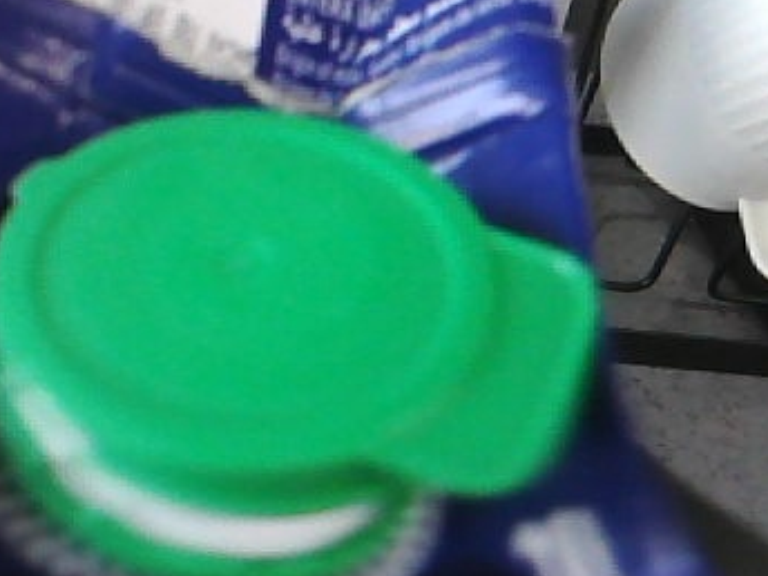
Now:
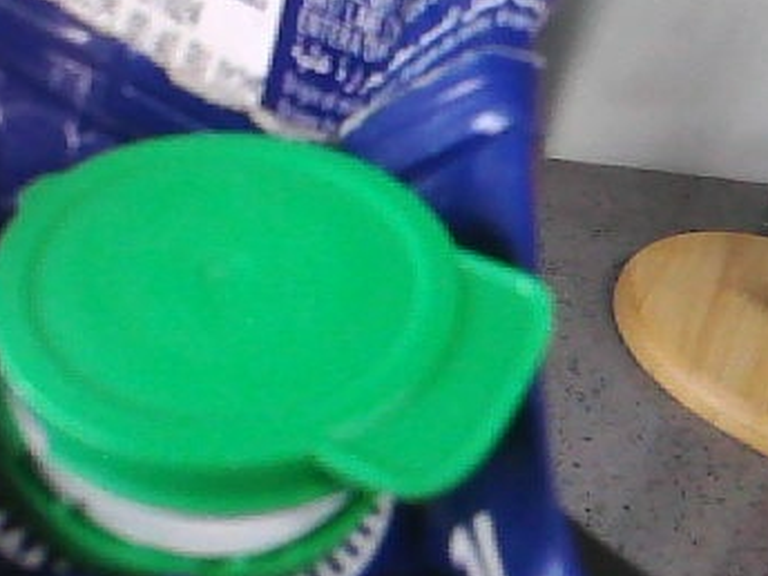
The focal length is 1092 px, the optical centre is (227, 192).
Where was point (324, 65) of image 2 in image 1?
moved
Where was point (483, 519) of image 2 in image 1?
on the gripper
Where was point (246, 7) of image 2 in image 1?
moved
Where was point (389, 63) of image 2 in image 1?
moved
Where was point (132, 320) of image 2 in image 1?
moved
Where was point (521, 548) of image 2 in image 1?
on the gripper
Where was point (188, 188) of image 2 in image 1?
moved
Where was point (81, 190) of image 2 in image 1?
moved
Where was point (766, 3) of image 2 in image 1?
out of view
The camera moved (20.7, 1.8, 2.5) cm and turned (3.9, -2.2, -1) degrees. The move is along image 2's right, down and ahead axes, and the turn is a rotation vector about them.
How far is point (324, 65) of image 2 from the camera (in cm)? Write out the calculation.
Match in image 1: it moved, so can't triangulate
Depth by eye: about 9.1 cm
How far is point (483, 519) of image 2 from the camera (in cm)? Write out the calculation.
Match in image 1: it moves with the camera, so can't triangulate
Depth by eye: about 7.2 cm
